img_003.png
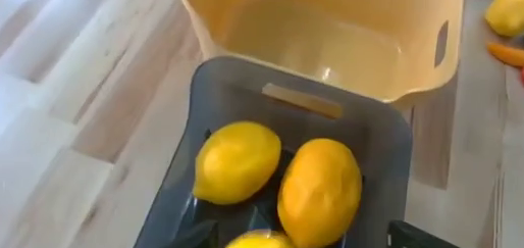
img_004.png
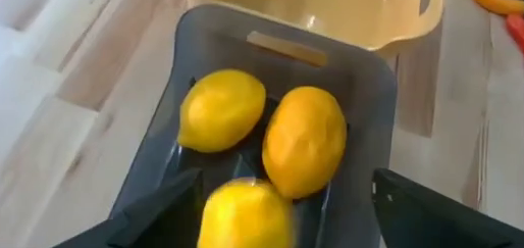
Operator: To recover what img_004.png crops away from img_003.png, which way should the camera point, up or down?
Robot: up
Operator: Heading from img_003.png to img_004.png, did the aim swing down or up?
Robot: down
